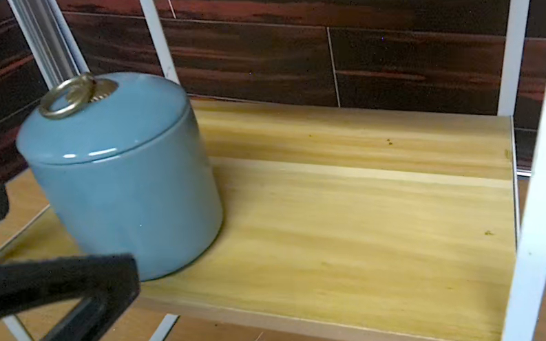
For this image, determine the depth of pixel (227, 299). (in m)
0.238
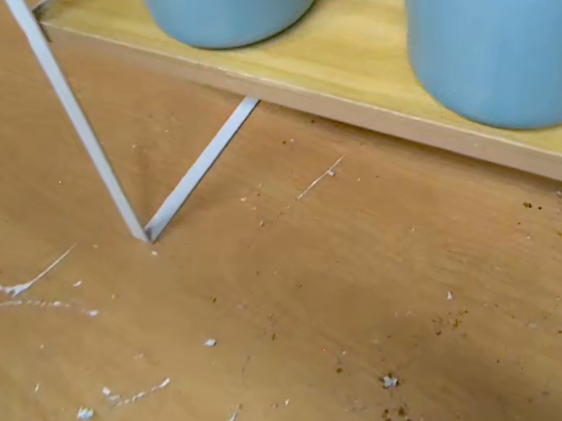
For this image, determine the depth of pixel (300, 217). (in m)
0.383
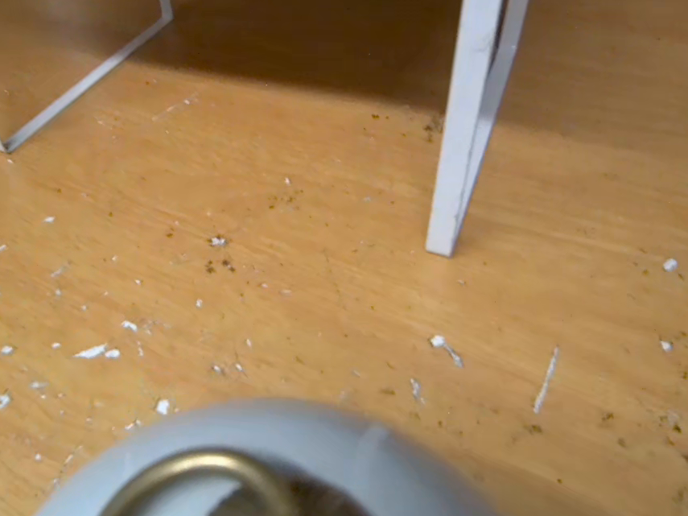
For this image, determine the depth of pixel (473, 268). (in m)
0.265
